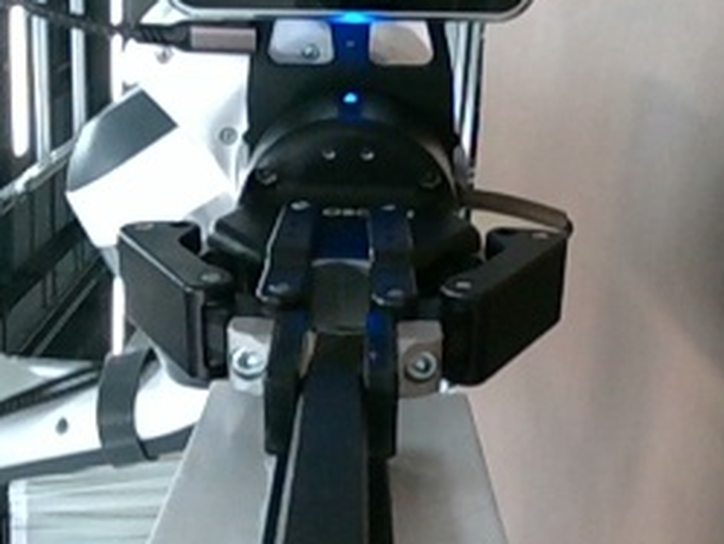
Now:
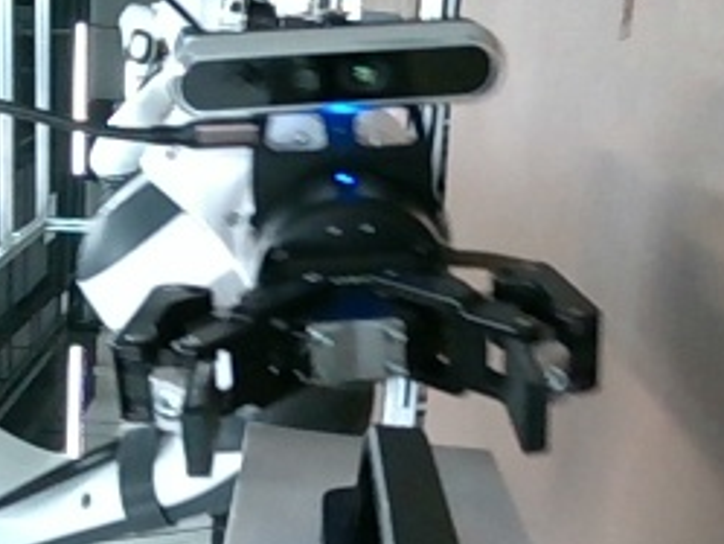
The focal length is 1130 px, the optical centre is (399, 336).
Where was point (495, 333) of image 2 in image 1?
moved
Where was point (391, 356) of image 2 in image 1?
moved
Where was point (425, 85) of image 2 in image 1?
moved
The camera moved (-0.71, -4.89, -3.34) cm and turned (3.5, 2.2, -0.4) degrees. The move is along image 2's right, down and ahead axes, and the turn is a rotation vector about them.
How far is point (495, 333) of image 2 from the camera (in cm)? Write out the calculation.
In image 1: it moved, so can't triangulate
Depth ≈ 36.9 cm
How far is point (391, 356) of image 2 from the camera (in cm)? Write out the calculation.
In image 1: it moved, so can't triangulate
Depth ≈ 38.2 cm
